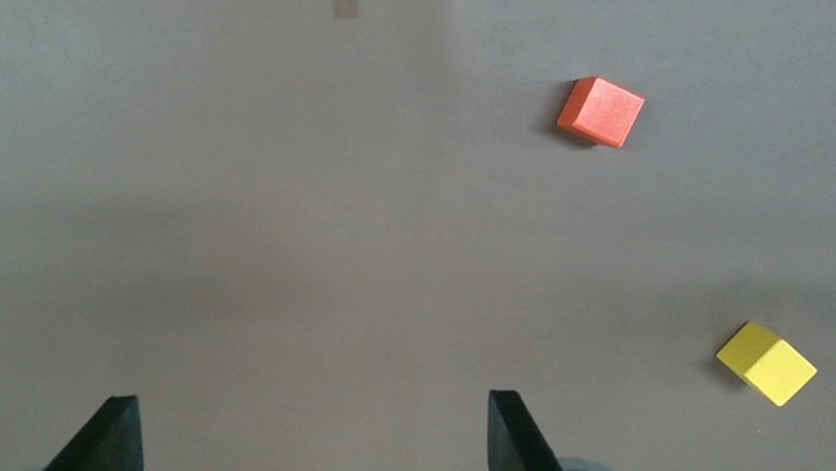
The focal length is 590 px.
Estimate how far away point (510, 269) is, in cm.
58.7
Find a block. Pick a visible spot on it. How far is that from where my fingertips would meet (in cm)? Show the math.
Where the fingertips would meet: at (318, 404), depth ≈ 16.4 cm
Block: at (756, 353), depth ≈ 55.9 cm
Ahead = object depth − fingertip depth = 55.9 − 16.4 = 39.5 cm
Right of the fingertips ≈ 39.5 cm
Down from the fingertips ≈ 10.2 cm
Straight-line distance = √(ahead² + right² + down²) = √(39.5² + 39.5² + 10.2²) = 56.8 cm
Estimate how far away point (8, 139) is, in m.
0.578
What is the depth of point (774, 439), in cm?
60.5
